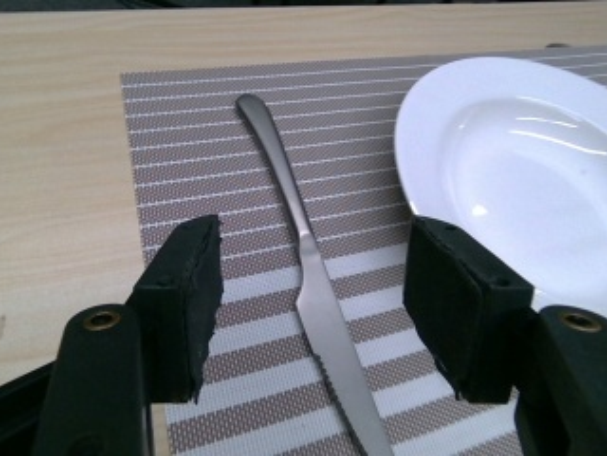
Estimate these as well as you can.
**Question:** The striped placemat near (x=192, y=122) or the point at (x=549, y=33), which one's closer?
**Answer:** the striped placemat near (x=192, y=122)

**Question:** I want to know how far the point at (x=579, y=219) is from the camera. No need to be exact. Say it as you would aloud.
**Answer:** two hundred sixty millimetres

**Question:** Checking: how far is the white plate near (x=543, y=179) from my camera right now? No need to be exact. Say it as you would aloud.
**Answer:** two hundred seventy-one millimetres

